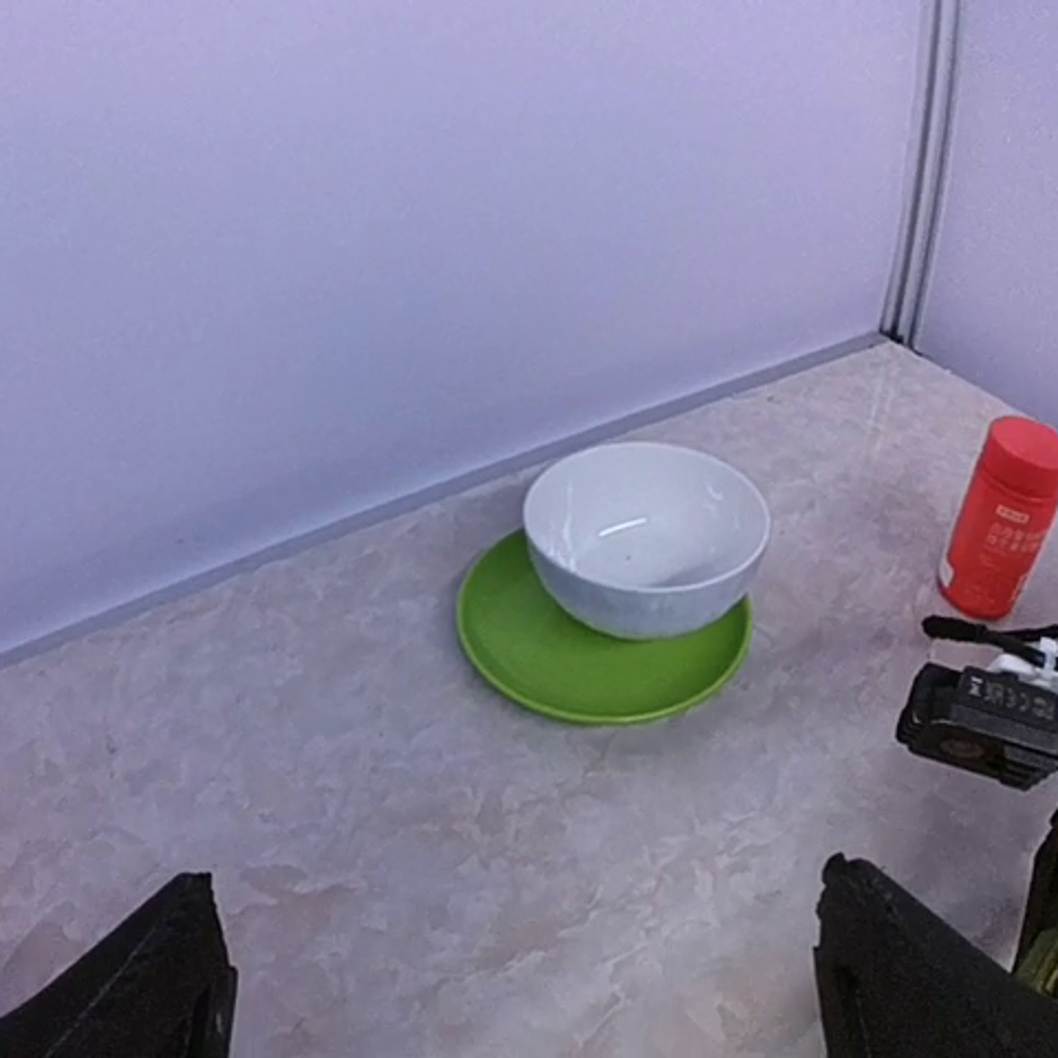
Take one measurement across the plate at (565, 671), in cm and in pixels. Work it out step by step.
Actual span ~ 13.9 cm
Edges: (459, 601), (725, 681)
Span in pixels = sqrt((725 - 459)**2 + (681 - 601)**2) = 278 px
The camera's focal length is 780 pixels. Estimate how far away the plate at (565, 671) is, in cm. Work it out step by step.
Depth = focal length * actual span / span in pixels = 780 * 13.9 / 278 = 39.0 cm
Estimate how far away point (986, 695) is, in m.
0.205
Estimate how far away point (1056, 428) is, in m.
0.619
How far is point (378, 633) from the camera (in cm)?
40.9
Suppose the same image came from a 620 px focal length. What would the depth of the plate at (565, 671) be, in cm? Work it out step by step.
Depth = focal length * actual span / span in pixels = 620 * 13.9 / 278 = 31.0 cm
